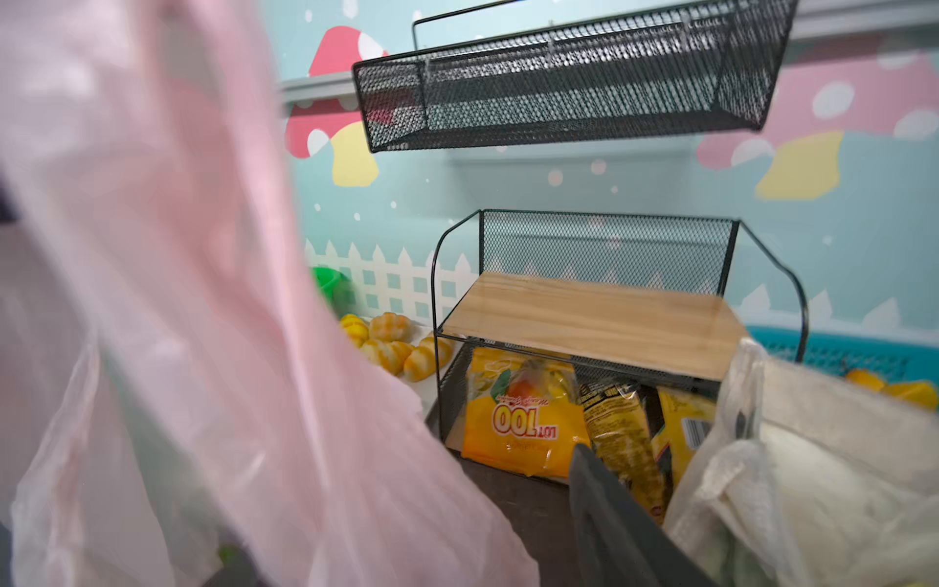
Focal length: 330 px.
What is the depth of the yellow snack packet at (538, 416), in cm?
33.3
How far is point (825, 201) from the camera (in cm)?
37.3
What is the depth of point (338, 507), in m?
0.06
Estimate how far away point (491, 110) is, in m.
0.45
